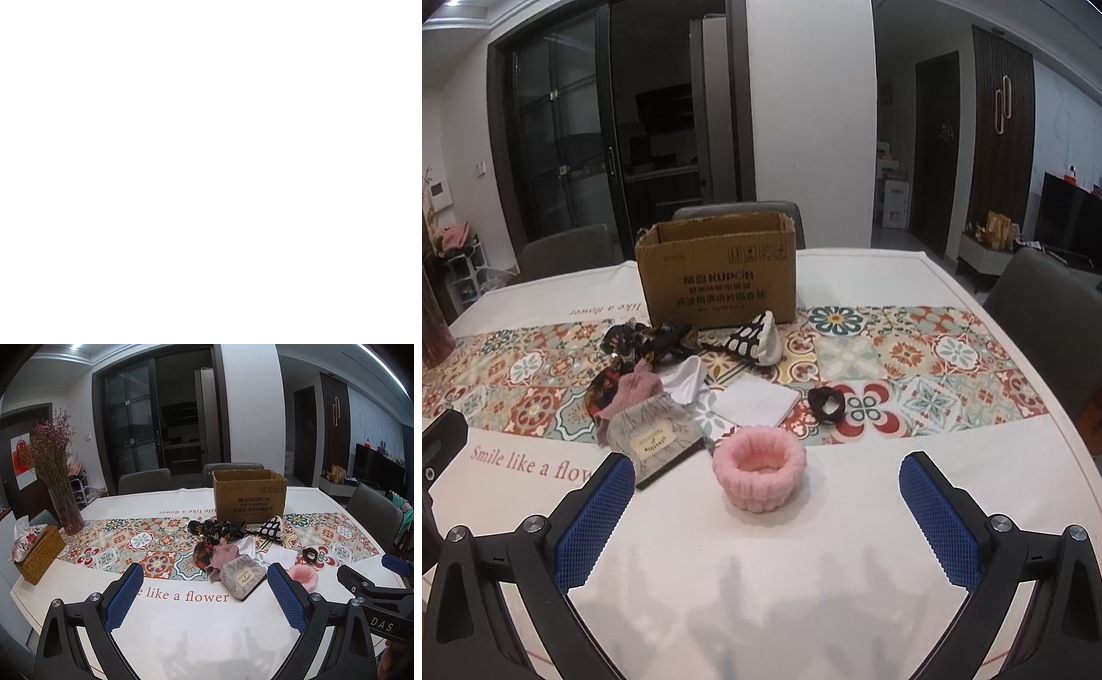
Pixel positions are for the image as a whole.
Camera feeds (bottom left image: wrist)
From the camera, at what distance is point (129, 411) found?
1.353m

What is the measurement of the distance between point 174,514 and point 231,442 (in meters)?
1.154

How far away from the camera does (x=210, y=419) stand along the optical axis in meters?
1.472

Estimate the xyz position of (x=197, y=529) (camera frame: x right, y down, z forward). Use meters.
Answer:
(-0.024, 0.032, 0.494)

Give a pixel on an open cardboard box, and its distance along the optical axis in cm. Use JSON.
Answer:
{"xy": [249, 496], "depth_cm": 46.5}

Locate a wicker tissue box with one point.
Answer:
(39, 550)

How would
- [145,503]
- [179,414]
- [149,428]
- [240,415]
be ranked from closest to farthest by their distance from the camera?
[145,503] → [240,415] → [149,428] → [179,414]

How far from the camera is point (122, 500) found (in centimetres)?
82.2

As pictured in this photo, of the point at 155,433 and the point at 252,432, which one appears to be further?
the point at 155,433

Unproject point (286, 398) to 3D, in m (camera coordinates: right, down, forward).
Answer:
(1.922, -2.862, 2.554)

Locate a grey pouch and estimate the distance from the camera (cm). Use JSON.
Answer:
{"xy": [243, 576], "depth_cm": 32.4}

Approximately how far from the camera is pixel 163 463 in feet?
5.501

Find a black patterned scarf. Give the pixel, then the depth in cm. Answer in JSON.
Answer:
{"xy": [217, 529], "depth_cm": 43.9}

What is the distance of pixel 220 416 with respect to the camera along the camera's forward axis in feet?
4.276

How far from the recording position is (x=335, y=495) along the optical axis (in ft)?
6.219

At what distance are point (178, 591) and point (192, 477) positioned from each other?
10.524ft

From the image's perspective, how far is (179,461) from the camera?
3405 mm

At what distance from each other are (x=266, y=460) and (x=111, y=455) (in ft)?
6.001

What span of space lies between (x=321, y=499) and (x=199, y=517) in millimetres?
633

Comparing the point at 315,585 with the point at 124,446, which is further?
the point at 124,446

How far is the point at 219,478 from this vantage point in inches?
22.83
